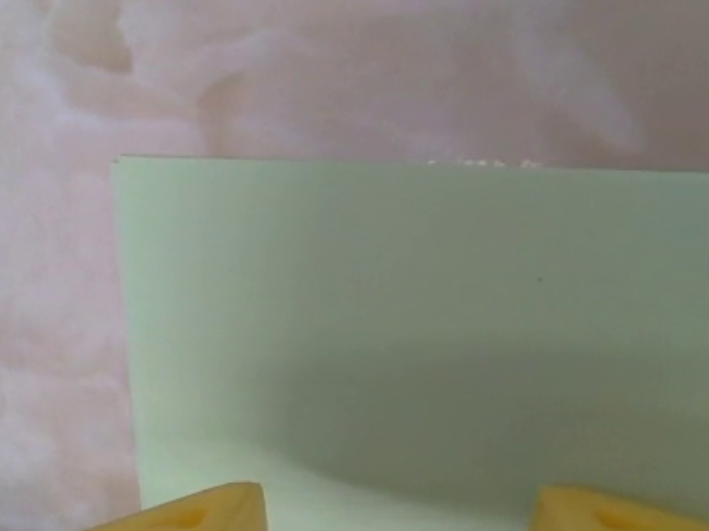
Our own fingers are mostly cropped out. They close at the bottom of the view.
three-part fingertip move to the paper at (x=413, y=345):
0.1cm right / 2.1cm up / 0.9cm forward
